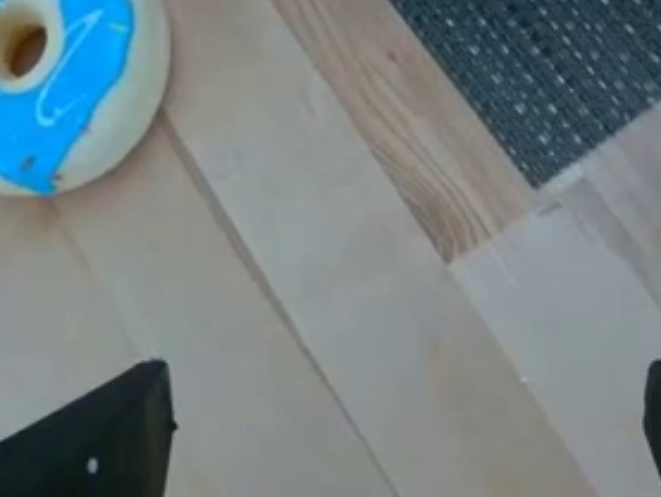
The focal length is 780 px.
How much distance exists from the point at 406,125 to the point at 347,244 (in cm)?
3.7

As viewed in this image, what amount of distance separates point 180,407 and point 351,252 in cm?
6.5

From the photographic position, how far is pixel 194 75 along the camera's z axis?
0.230 metres

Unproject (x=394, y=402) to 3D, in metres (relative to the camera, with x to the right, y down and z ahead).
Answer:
(0.017, 0.041, 0.206)

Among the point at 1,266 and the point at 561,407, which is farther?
the point at 1,266

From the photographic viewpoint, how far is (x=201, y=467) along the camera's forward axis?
214 mm

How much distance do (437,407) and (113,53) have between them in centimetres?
12.6

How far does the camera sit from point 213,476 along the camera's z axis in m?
0.213

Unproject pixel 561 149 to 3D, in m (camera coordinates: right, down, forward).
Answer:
(0.061, -0.026, 0.205)

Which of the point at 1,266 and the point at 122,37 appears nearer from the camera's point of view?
the point at 122,37

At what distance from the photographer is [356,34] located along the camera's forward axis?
0.221 m

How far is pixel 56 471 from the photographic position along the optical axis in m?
0.073

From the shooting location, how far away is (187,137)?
0.227 m

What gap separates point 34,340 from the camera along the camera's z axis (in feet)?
0.751

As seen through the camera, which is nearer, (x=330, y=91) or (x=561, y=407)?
(x=561, y=407)

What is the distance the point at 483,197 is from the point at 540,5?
55 millimetres

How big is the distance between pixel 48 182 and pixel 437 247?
0.349ft

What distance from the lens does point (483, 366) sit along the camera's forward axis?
202 mm

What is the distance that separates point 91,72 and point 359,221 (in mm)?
81

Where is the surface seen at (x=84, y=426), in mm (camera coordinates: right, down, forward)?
(-27, 19, 84)

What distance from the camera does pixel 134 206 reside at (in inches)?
8.97
